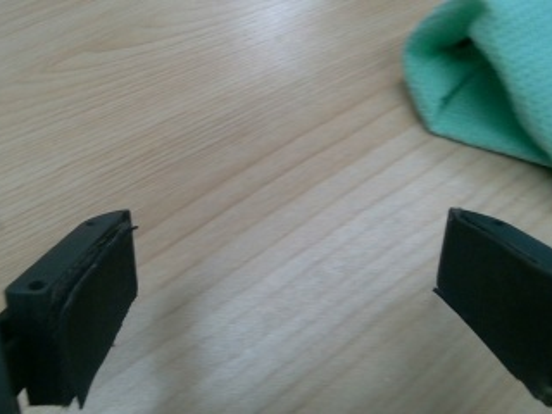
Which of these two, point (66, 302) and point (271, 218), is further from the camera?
point (271, 218)

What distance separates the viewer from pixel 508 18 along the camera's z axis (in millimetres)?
125

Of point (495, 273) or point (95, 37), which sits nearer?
point (495, 273)

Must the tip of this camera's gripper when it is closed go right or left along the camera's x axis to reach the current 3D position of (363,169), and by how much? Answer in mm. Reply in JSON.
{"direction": "right", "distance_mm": 32}

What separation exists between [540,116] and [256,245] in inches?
4.10

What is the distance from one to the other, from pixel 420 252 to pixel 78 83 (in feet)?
0.526

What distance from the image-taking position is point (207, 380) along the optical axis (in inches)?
4.25

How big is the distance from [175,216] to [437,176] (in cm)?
9.6

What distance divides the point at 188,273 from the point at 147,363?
0.030m

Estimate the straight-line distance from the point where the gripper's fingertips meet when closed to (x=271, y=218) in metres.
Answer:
0.020

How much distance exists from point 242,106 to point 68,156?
2.94 inches

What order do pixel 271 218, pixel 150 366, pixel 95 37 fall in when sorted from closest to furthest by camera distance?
1. pixel 150 366
2. pixel 271 218
3. pixel 95 37

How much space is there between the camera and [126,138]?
0.493 feet

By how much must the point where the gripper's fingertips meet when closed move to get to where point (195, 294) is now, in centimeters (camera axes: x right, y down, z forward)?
(-2.7, 2.1, 0.6)

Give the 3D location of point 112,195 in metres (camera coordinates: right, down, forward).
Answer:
(-0.062, -0.004, 0.137)

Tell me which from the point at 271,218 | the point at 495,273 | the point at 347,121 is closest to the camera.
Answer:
the point at 495,273

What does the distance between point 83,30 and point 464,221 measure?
19.4cm

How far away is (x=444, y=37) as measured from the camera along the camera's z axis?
5.68 inches

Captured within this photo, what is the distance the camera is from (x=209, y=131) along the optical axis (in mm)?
151

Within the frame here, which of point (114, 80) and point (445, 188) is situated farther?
point (114, 80)

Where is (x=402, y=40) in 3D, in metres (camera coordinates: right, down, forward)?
(0.058, -0.076, 0.176)

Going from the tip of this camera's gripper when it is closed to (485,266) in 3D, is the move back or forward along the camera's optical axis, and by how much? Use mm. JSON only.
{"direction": "back", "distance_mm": 30}

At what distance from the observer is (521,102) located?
132 millimetres

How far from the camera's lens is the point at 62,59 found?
0.568 feet

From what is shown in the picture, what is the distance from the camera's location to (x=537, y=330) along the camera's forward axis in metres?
0.073

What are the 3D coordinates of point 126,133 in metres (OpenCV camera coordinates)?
(-0.062, -0.031, 0.151)

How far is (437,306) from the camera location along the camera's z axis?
119 mm
